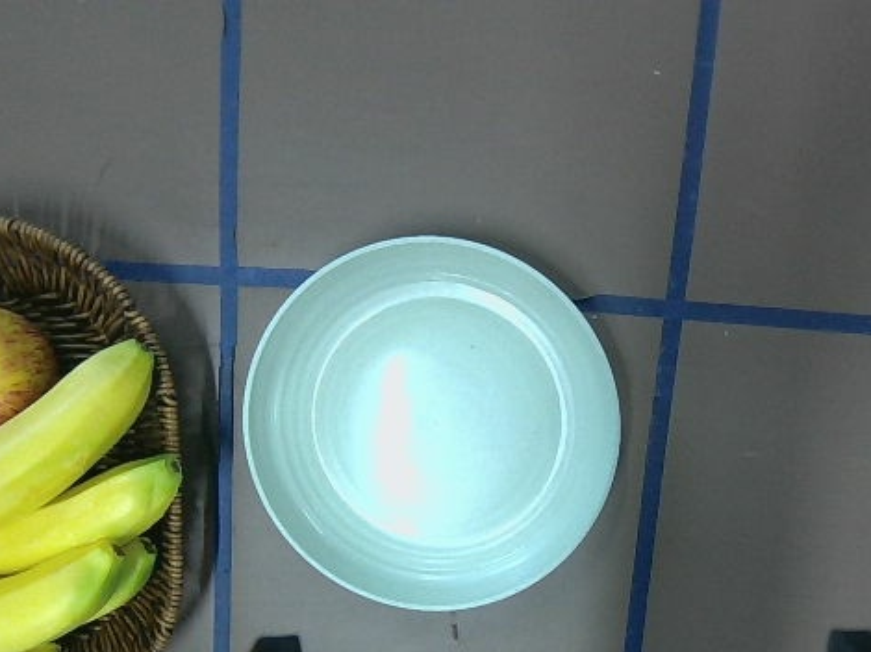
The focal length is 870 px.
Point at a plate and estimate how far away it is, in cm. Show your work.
Pixel: (434, 421)
Endpoints: (297, 289), (564, 557)
Size in the image = sqrt((564 - 297)^2 + (557 - 289)^2) = 378 px
Real size: about 19.6 cm
Depth = focal length * real size / size in the image = 870 * 19.6 / 378 = 45.1 cm
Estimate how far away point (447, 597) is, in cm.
47.1
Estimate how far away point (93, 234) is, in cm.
46.8
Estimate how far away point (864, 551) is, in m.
0.471
